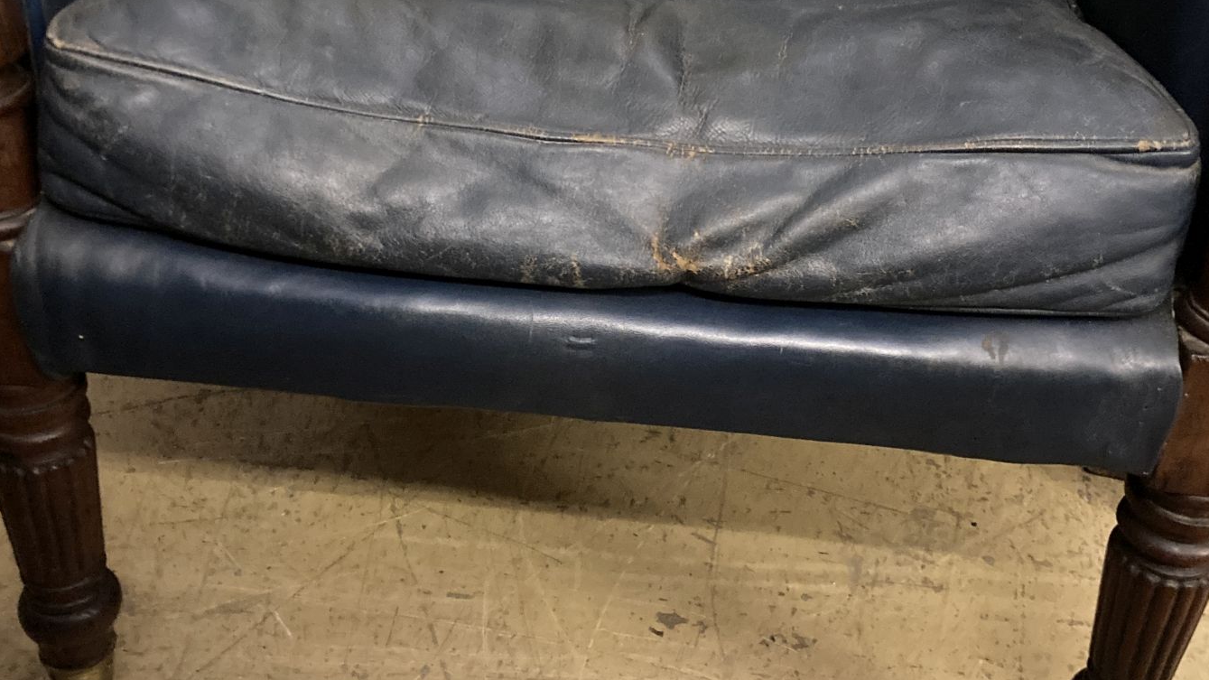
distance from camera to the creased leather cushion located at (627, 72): 1.042m
